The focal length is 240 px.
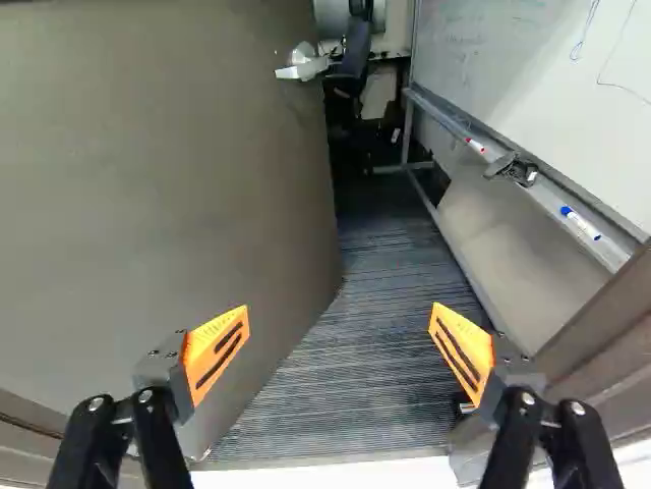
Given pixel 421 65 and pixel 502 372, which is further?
pixel 421 65

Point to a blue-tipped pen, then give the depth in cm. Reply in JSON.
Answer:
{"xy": [582, 223], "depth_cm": 60.6}

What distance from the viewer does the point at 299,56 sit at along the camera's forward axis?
62.6 centimetres

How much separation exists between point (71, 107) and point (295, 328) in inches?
37.44

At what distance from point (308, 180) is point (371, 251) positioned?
0.801 metres

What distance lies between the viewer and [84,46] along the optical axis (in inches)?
12.78

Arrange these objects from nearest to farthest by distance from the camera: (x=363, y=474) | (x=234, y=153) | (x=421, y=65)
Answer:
(x=234, y=153), (x=363, y=474), (x=421, y=65)

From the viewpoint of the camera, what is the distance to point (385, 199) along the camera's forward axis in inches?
76.58

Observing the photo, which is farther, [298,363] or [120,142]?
[298,363]

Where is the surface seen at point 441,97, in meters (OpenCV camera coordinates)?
(0.570, -0.836, 1.284)

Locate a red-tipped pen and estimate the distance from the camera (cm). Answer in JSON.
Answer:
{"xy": [475, 146], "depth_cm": 95.0}

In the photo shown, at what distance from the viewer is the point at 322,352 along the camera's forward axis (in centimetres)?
111.5

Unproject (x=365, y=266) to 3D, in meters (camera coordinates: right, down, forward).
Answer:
(0.187, 0.068, 1.464)

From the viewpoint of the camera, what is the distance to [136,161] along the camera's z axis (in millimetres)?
426

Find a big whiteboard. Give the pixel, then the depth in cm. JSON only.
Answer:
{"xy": [539, 70], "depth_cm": 69.0}

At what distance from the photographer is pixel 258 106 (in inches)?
23.49

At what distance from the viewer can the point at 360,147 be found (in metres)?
2.636

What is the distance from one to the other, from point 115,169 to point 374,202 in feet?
5.545

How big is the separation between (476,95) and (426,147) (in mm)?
1403

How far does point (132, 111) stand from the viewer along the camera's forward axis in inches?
15.66
